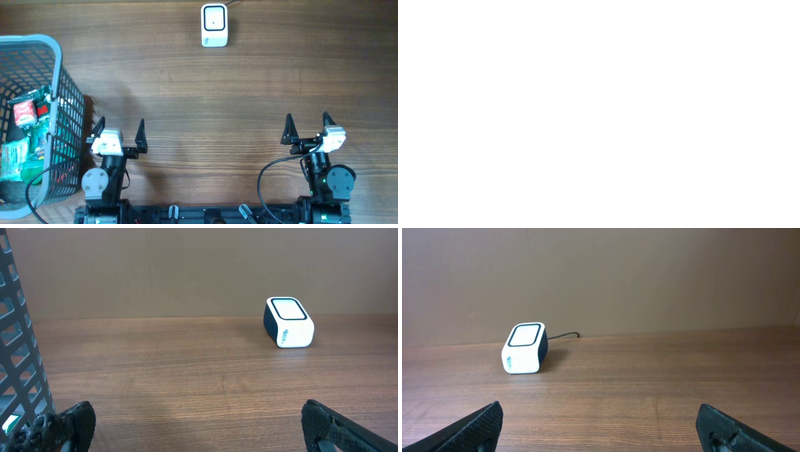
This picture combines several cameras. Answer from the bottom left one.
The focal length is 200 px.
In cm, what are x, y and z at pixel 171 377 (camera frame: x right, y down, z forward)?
(-5.4, 7.0, 38.2)

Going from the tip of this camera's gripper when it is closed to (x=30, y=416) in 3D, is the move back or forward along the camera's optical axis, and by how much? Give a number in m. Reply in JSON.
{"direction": "forward", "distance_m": 0.106}

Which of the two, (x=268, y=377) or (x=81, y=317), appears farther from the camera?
(x=81, y=317)

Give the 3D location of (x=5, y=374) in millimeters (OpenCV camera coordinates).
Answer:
(-166, 29, 171)

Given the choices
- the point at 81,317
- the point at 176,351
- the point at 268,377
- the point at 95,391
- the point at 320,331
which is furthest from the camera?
the point at 81,317

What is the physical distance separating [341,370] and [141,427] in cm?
39.7

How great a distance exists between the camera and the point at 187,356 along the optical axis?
445mm

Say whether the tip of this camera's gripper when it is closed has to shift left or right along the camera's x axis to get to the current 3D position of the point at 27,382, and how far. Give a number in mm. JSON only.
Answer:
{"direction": "left", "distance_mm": 169}

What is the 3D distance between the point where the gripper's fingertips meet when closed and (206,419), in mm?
224

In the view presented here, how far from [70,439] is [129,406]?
0.26m

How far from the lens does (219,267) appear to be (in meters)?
0.56

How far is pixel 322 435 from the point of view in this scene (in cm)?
7.8

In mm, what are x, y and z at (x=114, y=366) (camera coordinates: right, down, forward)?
(-172, 53, 407)

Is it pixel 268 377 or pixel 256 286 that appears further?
pixel 256 286

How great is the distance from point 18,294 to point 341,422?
262 millimetres

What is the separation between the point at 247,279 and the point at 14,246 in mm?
611

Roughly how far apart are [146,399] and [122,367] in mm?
108

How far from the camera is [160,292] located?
0.59m

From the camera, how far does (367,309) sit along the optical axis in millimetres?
673

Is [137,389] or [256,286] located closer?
[137,389]

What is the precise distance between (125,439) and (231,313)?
18.55 inches

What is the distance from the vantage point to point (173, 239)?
515 millimetres

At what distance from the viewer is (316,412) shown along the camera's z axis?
83 millimetres

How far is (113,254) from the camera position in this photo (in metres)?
0.52

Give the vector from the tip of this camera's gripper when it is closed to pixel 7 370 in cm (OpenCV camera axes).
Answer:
(-16.3, -0.8, 7.5)

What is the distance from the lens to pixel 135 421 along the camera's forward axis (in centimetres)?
29.6

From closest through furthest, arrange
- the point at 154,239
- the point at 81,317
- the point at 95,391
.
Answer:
the point at 95,391
the point at 154,239
the point at 81,317
